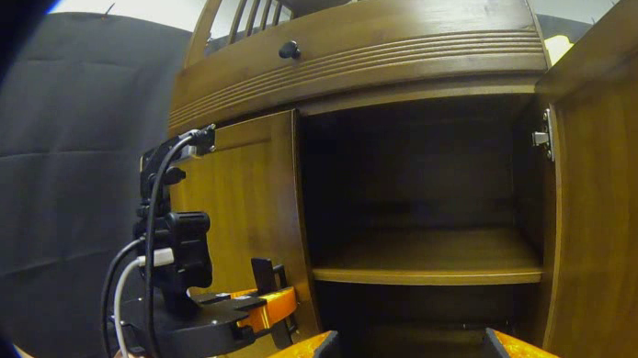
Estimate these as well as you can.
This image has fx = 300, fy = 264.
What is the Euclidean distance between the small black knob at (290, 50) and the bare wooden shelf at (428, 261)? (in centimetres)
Around 34.1 centimetres.

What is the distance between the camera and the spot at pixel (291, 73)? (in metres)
Around 0.352 metres.

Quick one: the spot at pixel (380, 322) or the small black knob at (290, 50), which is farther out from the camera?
The spot at pixel (380, 322).

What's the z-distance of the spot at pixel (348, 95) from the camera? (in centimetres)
Around 32.1 centimetres.

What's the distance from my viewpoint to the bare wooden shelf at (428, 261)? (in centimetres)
Around 32.5 centimetres.

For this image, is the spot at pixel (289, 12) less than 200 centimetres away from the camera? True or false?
True.

